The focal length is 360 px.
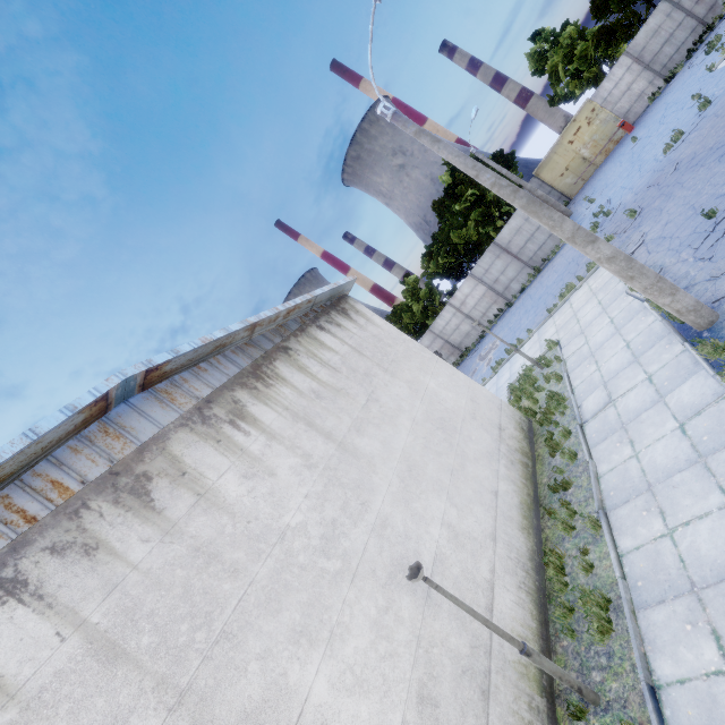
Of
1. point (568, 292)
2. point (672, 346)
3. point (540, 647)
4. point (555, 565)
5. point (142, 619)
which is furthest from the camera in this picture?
point (568, 292)

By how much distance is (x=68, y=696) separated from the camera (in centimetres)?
372

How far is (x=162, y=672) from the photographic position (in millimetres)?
4152

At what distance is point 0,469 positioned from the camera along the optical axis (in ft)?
14.5

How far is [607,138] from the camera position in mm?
27719

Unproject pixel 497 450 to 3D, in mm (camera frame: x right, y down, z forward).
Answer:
(3898, 2528, 10438)

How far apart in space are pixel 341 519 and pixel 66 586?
3.88 m

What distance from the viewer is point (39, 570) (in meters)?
4.28

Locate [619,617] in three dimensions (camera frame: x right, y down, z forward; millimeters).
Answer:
(4192, 4173, 5922)

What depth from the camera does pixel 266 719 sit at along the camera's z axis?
427cm

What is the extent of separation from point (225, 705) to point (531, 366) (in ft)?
49.2

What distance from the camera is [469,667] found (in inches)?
227

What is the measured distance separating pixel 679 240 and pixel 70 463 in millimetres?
16264

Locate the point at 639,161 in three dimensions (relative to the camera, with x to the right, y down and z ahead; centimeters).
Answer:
(1532, -1112, 2005)

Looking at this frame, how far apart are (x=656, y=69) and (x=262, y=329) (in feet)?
112

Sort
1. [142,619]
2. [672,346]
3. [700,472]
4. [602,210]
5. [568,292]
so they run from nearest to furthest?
[142,619]
[700,472]
[672,346]
[568,292]
[602,210]

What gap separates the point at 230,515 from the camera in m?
5.72

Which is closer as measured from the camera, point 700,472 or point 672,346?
point 700,472

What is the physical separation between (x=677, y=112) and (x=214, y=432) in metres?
27.4

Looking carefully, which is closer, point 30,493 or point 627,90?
point 30,493

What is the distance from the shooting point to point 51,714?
359 cm

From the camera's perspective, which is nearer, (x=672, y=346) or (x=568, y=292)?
(x=672, y=346)

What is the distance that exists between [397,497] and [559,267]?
19.5m
